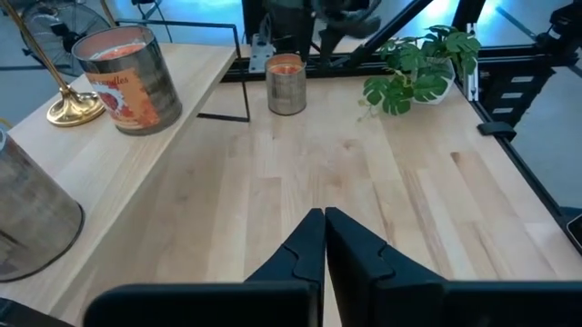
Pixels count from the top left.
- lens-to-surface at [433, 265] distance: 37 cm.
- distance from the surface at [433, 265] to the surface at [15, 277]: 41 cm.
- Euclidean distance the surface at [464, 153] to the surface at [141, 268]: 52 cm.
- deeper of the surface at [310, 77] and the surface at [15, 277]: The surface at [310, 77].
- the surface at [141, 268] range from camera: 38 cm.
